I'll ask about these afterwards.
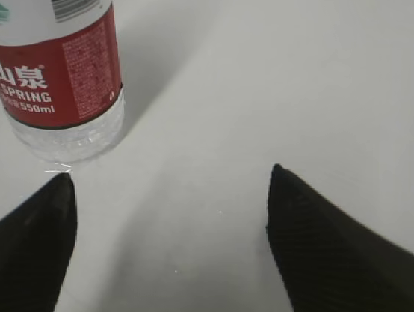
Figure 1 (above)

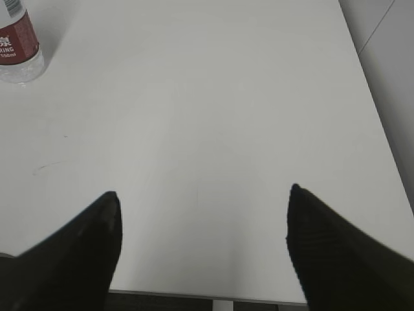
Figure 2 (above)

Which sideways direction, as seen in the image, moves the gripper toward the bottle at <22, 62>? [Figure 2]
Left.
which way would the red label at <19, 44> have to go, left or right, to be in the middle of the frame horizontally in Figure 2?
Right.
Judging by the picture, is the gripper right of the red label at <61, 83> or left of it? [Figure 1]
Right.
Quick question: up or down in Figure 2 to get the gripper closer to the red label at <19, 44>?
Up.
